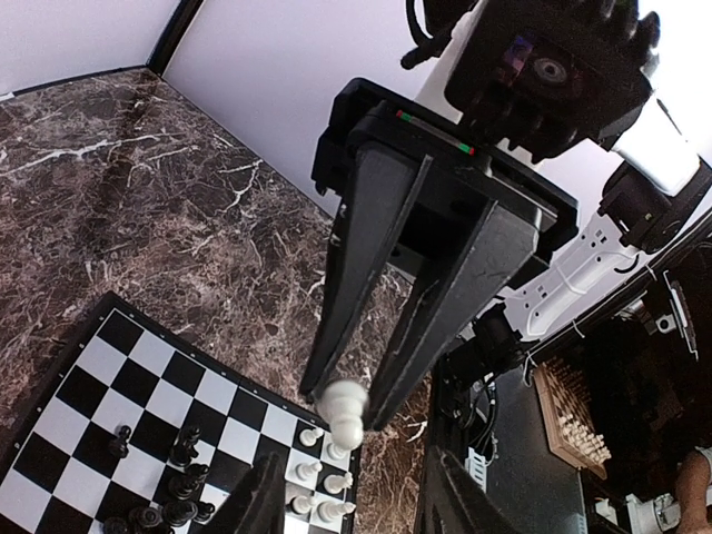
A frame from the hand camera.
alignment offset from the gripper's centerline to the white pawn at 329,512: left by 17mm, down by 213mm
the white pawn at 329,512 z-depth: 277mm
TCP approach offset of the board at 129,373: 138mm
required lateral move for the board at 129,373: left
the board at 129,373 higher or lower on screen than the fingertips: higher
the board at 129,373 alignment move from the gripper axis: left by 171mm, down by 91mm
